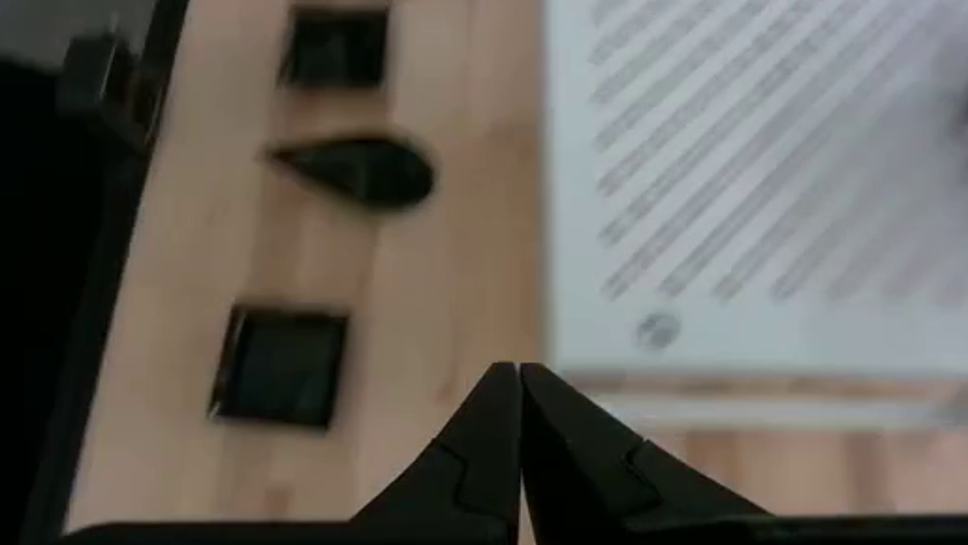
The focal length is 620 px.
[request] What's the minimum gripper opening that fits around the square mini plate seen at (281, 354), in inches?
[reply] 2.3 inches
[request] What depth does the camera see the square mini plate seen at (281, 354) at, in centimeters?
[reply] 31.1 centimeters
